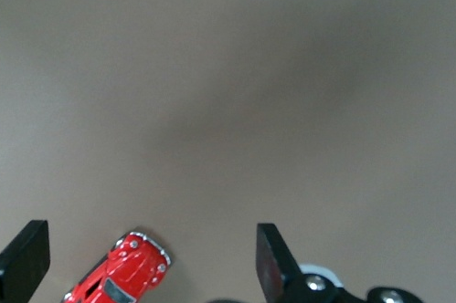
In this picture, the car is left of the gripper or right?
Left, no doubt.
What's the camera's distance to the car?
That's 9.5 in.
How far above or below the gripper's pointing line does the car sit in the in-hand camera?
Looks like 3.2 in down.
